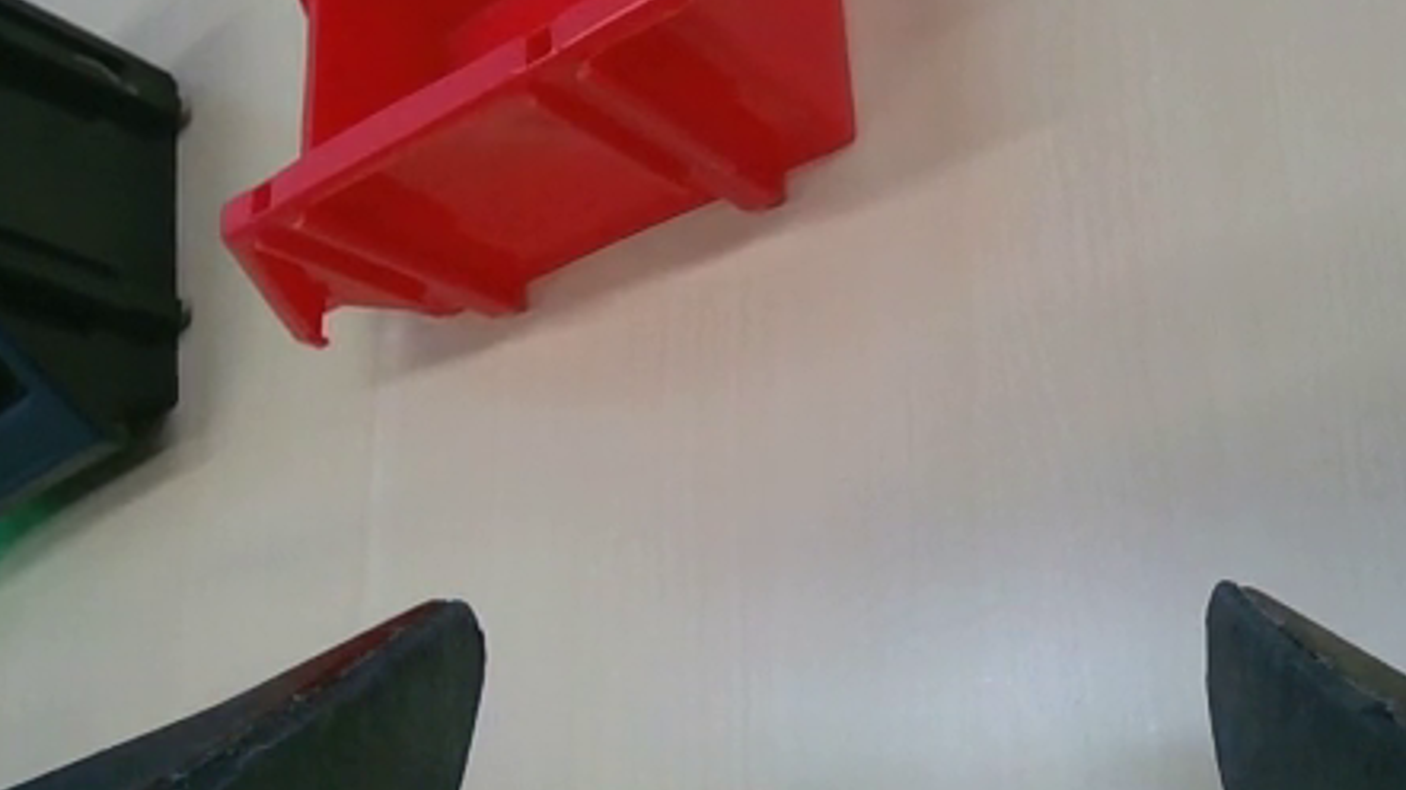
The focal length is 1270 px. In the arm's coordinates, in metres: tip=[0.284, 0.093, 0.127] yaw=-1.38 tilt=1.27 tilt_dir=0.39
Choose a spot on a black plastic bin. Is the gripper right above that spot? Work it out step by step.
Black plastic bin: pixel (23, 316)
Spot straight below the gripper: (1162, 719)
Error right in the image ~ -0.333 m
Error up in the image ~ 0.145 m
Image right, in the arm's axes = (cos(yaw), sin(yaw)) = (cos(-1.38), sin(-1.38)) = (0.190, -0.982)
Image up, in the arm's axes = (-sin(yaw), cos(yaw)) = (0.982, 0.190)
Move = error right * image right + error up * image up = -0.333 * (0.190, -0.982) + 0.145 * (0.982, 0.190) = (0.079, 0.355) m
Target = tip + move = (0.284, 0.093) + (0.079, 0.355) = (0.363, 0.448) m
Length of the move = sqrt(0.079**2 + 0.355**2) = 0.364 m
Lined up (within 0.02 m)? 0.364 >= 0.02, so no
